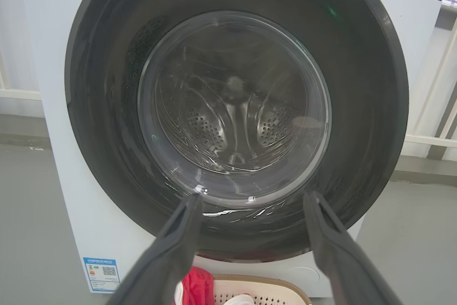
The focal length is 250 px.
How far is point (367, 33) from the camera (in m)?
0.311
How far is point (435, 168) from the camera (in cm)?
154.0
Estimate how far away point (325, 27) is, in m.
0.333
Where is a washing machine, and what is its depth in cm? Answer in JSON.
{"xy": [225, 82], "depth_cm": 42.0}
